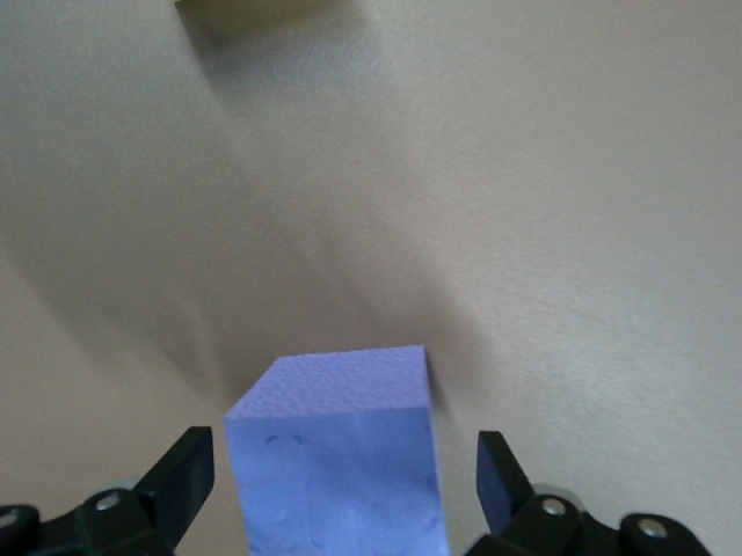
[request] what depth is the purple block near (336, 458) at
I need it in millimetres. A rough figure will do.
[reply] Estimated at 119 millimetres.
